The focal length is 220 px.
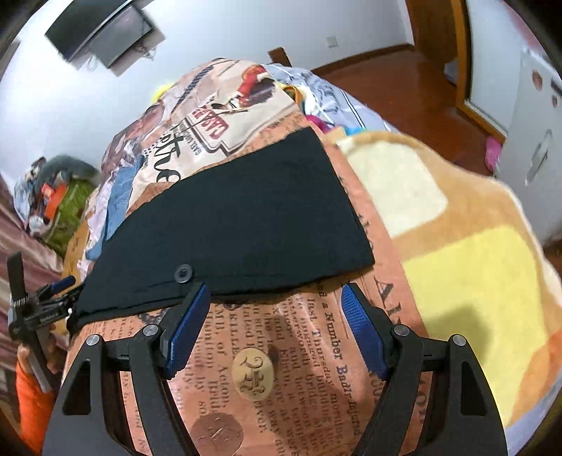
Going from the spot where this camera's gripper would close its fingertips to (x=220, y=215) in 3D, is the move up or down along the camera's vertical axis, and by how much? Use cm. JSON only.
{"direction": "up", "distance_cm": 5.3}

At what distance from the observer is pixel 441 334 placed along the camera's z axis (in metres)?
0.096

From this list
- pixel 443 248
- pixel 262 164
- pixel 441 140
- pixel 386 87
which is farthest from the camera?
pixel 386 87

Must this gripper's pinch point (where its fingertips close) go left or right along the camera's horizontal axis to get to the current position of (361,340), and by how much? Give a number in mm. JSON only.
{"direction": "right", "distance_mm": 38}

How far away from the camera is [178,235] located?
205 mm

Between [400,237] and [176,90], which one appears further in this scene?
[176,90]

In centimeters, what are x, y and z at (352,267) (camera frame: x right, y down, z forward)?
(5.5, 2.5, 14.6)

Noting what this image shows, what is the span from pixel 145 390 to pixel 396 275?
15.1 centimetres

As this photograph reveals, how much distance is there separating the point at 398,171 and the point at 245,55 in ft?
4.938

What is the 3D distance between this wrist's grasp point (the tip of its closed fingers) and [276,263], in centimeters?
3.3

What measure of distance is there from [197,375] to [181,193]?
8.35 inches

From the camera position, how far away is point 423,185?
154 millimetres

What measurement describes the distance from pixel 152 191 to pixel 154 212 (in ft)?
0.333

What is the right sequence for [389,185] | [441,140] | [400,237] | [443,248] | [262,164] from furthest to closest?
[441,140] > [262,164] > [389,185] > [400,237] > [443,248]

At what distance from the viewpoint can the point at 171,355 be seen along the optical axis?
6.2 cm

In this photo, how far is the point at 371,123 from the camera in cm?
28.2

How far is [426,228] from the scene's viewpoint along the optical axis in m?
0.133

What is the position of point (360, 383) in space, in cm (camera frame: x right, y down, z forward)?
(5.8, 10.1, 11.2)

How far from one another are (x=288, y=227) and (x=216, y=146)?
241 millimetres

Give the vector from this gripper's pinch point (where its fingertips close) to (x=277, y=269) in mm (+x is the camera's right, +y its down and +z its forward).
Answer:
(1, -9, 27)

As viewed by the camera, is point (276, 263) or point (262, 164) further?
point (262, 164)

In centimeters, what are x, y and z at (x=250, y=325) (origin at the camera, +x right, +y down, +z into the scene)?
(-1.7, 6.7, 14.6)

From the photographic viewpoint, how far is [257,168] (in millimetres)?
223

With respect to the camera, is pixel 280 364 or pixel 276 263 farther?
pixel 276 263

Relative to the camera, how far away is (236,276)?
0.157 metres

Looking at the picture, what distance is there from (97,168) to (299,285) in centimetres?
196.1

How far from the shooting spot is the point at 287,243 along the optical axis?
6.53 inches
